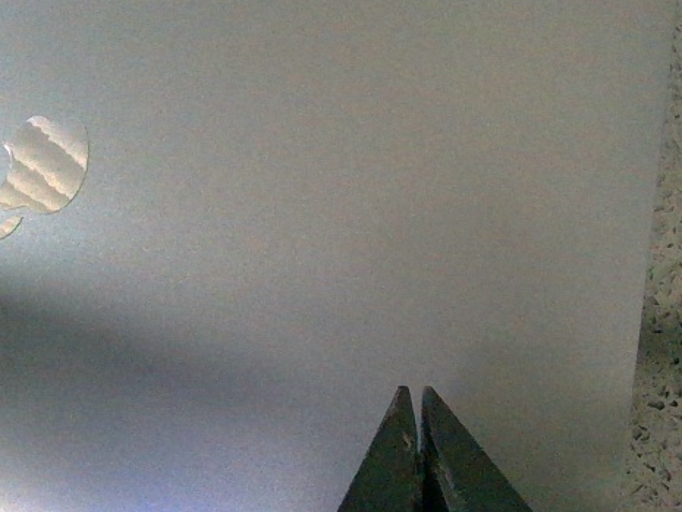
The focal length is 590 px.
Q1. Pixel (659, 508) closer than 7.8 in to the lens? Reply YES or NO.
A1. YES

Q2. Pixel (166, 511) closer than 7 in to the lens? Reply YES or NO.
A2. YES

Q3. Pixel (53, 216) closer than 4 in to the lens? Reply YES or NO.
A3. NO

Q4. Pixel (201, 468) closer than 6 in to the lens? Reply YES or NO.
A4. YES

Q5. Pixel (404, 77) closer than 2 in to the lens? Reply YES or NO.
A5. NO

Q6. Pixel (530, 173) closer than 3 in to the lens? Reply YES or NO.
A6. NO

